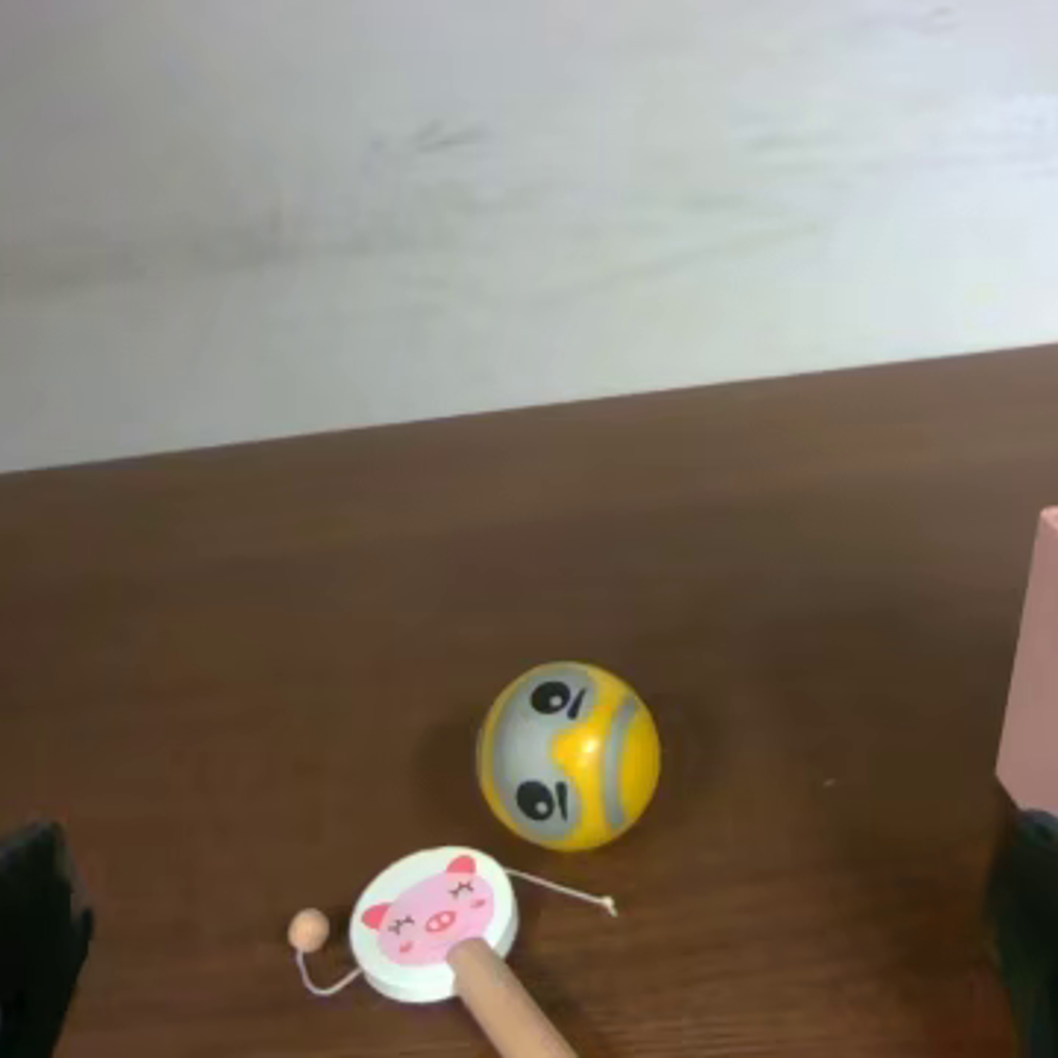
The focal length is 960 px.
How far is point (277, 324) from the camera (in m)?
0.611
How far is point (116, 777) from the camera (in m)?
0.369
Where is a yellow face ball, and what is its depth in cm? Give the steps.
Position in the image: (571, 733)
Edge pixels: (528, 839), (610, 673)
Size in the image = √((610 − 528)² + (839 − 673)²) = 185 px
Physical size ≈ 5.6 cm
Depth = focal length × physical size / size in the image = 960 × 5.6 / 185 = 29.1 cm
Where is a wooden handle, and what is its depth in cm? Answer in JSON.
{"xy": [498, 1000], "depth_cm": 25.5}
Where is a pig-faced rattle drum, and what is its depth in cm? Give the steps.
Position in the image: (433, 921)
Edge pixels: (426, 1001), (475, 850)
Size in the image = √((475 − 426)² + (1001 − 850)²) = 159 px
Physical size ≈ 4.7 cm
Depth = focal length × physical size / size in the image = 960 × 4.7 / 159 = 28.4 cm
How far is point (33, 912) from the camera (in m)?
0.086
